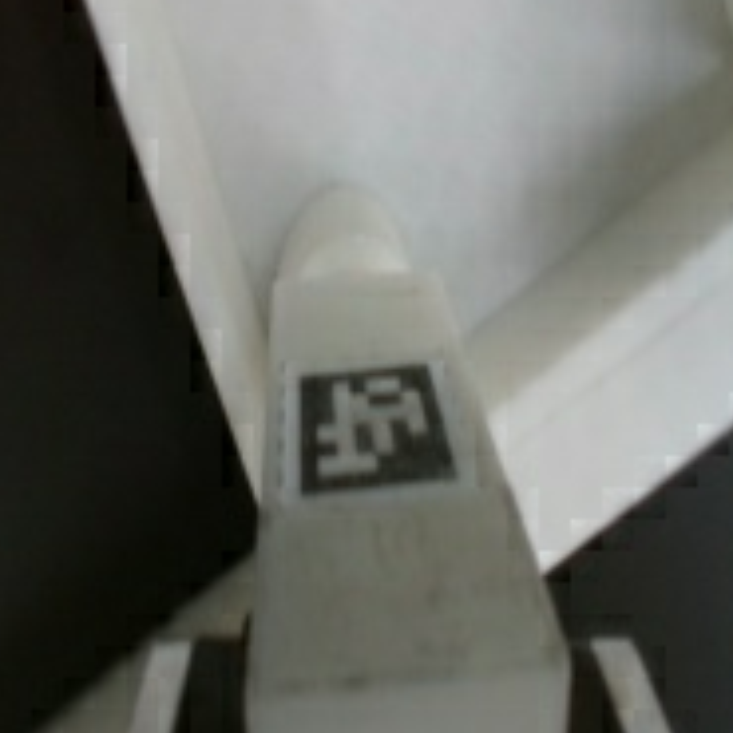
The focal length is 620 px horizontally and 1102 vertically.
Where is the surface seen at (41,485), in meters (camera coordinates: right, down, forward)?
(-0.082, 0.017, 0.157)

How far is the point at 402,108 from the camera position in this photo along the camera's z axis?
148 millimetres

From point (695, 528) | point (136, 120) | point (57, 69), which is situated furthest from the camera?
point (695, 528)

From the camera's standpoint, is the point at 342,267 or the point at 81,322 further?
the point at 81,322

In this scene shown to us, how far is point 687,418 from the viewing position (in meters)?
0.142

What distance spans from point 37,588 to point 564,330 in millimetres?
137

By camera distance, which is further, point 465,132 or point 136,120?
point 465,132

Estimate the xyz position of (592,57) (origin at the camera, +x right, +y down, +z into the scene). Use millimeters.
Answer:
(54, -42, 150)

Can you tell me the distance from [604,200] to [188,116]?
0.101 m

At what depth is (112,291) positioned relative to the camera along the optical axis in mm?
149

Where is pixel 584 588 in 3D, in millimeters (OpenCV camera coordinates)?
(63, 36, 183)

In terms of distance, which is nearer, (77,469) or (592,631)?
(77,469)

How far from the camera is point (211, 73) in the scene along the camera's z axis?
0.462ft

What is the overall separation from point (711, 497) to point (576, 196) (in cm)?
6.9

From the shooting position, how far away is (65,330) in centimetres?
15.0

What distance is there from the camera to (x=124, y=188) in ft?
0.475

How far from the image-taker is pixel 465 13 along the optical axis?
5.70 inches

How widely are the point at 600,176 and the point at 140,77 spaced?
0.108 m

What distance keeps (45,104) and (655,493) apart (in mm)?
167

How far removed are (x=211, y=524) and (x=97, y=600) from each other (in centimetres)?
3.3

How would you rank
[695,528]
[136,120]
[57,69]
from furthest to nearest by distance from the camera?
[695,528], [57,69], [136,120]

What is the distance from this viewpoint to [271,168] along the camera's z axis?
0.481ft

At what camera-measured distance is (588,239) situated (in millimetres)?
160
